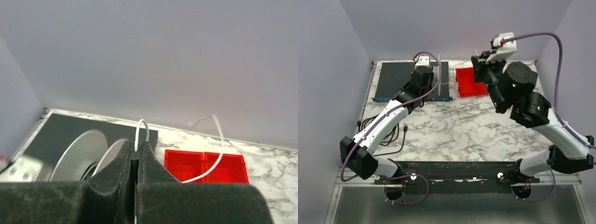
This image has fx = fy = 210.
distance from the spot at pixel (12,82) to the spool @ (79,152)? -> 22.9 inches.
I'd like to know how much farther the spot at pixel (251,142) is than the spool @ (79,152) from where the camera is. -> 15.2 inches.
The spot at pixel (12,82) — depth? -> 30.4 inches.
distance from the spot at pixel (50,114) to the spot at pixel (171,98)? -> 21.4 inches.
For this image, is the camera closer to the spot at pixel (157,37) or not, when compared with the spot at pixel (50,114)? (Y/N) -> Y.
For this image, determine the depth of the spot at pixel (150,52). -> 24.2 inches.
